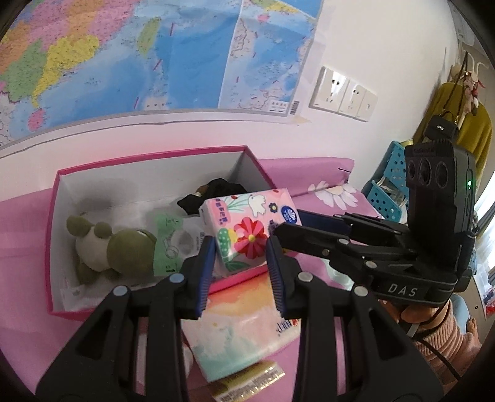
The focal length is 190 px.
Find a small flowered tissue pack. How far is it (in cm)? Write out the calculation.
Location: (241, 221)
Endpoints: (242, 194), (264, 262)
Span in pixels = sqrt((264 - 242)^2 + (262 - 194)^2) = 71 px
Real span: about 5.1 cm
Distance = focal length * real span / span in pixels = 190 * 5.1 / 71 = 13.6 cm
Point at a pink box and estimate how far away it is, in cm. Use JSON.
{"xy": [122, 191], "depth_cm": 24.1}
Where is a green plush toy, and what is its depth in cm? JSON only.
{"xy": [126, 251], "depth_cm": 17.3}
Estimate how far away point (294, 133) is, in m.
0.354
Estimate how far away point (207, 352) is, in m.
0.126
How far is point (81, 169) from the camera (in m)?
0.178
